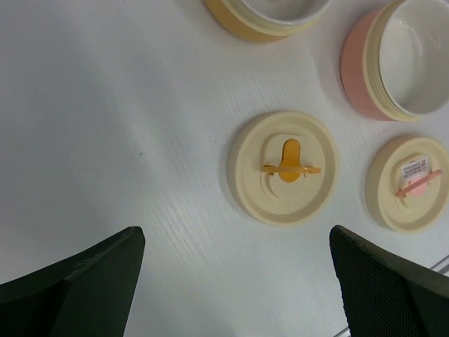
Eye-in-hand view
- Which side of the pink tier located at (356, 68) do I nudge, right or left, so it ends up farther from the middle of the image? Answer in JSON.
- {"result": "left"}
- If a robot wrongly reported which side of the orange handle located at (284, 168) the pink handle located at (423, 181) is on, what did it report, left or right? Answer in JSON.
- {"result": "left"}
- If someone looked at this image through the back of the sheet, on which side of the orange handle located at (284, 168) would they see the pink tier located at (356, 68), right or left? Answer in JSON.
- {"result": "left"}
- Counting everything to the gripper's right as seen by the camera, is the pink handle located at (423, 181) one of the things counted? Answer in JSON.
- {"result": "yes"}
